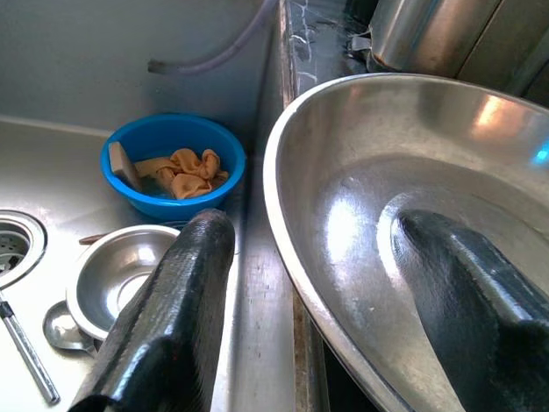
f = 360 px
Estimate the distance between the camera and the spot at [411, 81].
176 mm
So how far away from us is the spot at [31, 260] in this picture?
359 mm
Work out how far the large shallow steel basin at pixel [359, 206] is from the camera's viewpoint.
155 mm
